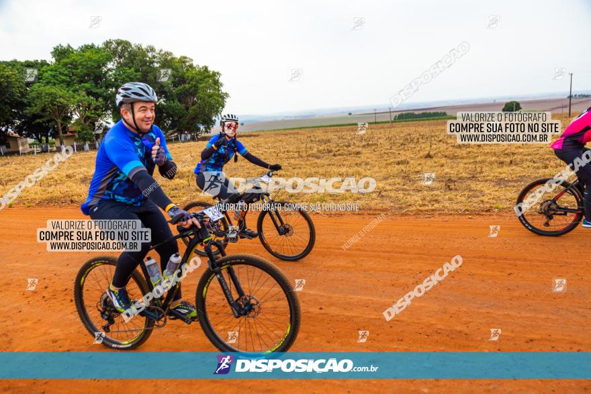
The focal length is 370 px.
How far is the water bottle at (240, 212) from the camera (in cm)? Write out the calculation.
Opposite edges: (242, 200), (237, 220)
Real size ≈ 35.8 cm
Apparent size = √((242 − 237)² + (220 − 200)²) = 21 px
Depth = focal length × real size / apparent size = 370 × 35.8 / 21 = 630.8 cm
